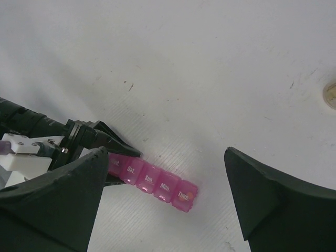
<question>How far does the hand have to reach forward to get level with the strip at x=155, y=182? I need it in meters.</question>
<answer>0.045</answer>
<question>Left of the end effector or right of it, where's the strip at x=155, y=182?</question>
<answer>left</answer>
